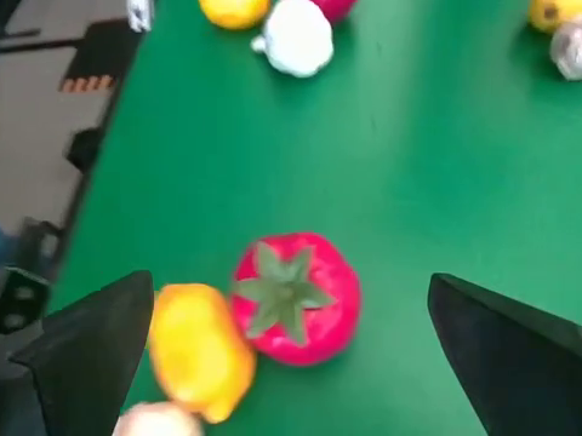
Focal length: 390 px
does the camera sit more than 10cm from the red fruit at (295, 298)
Yes

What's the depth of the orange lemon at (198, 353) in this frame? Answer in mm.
The depth is 190mm.

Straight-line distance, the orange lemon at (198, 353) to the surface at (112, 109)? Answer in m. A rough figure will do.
roughly 0.27m

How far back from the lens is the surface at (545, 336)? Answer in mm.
Approximately 75mm.

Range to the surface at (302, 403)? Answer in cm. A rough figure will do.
Depth: 22cm.

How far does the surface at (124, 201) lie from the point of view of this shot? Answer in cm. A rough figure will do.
30cm.

